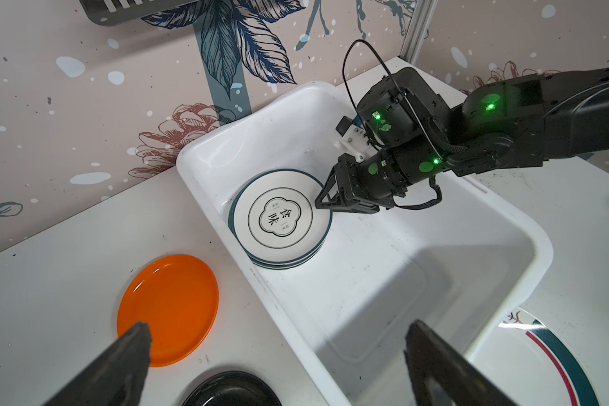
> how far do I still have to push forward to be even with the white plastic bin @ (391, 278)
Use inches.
10.1 inches.
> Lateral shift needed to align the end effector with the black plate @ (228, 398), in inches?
Left: 2.4 inches.
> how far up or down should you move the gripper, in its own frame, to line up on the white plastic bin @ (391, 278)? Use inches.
Down: 9.4 inches.
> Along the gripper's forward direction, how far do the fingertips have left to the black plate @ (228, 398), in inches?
5.1 inches.
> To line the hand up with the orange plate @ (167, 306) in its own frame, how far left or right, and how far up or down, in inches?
Left: 6.6 inches, down: 10.3 inches.
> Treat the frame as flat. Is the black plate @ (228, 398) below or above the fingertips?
Below.
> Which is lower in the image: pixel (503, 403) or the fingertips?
Pixel (503, 403).
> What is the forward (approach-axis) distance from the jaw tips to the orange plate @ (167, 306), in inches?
9.0 inches.
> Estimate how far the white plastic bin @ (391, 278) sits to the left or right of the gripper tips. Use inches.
Right: 7.5 inches.
